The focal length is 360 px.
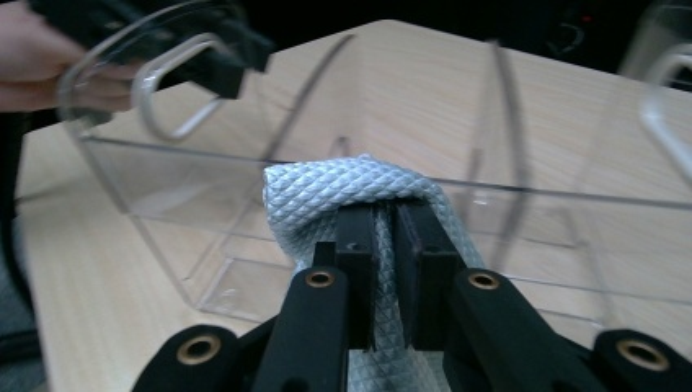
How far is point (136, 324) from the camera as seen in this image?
0.692 ft

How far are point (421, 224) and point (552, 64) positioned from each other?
0.498 meters

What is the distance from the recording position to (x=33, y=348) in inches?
33.68

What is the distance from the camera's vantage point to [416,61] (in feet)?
1.646

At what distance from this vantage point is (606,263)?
0.740 feet

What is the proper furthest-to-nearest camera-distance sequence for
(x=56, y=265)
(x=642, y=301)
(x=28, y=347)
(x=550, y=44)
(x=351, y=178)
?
(x=550, y=44) → (x=28, y=347) → (x=56, y=265) → (x=642, y=301) → (x=351, y=178)

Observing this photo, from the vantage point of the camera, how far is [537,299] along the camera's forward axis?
0.209 meters

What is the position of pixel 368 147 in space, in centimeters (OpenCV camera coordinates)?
(2.2, -4.6, 34.2)

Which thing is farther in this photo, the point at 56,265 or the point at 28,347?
the point at 28,347

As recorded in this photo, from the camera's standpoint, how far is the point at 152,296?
0.226m

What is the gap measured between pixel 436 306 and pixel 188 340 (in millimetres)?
47

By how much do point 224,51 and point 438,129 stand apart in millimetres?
227

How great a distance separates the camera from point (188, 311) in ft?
0.709

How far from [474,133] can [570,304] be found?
0.194 m

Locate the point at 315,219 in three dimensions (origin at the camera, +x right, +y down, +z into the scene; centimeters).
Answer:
(-0.8, 0.7, 9.7)

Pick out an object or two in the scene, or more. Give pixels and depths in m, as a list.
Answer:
- pale blue-grey cloth (368, 196): 0.093 m

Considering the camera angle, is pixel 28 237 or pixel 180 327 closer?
pixel 180 327

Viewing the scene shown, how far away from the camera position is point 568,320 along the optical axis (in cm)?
19.8
